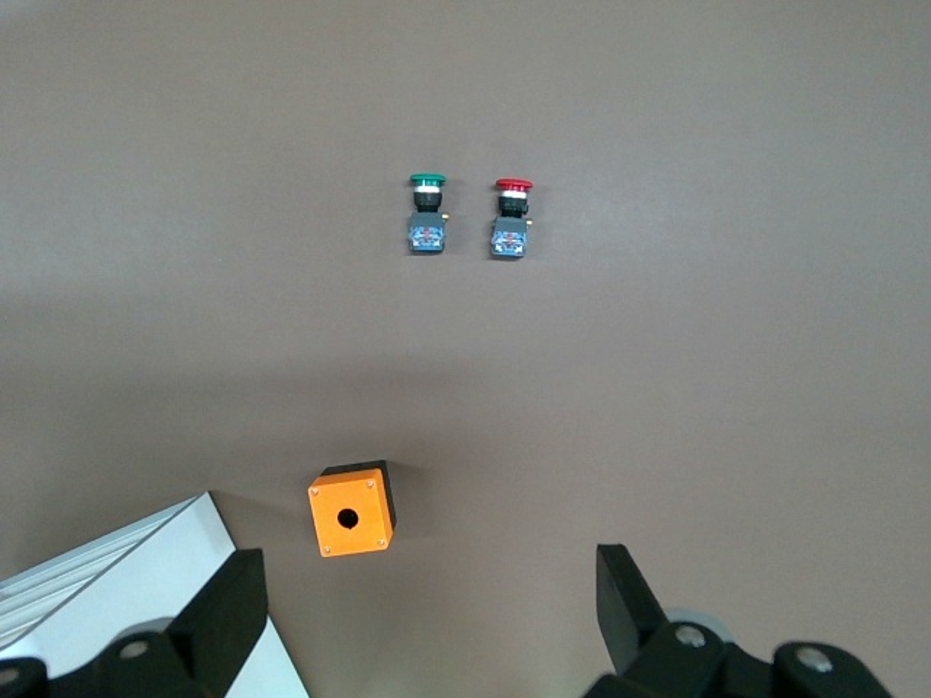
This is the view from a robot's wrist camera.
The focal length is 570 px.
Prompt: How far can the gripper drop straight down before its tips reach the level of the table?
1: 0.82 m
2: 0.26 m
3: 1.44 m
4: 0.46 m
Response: 4

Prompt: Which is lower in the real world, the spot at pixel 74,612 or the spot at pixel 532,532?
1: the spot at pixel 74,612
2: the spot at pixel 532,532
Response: 2

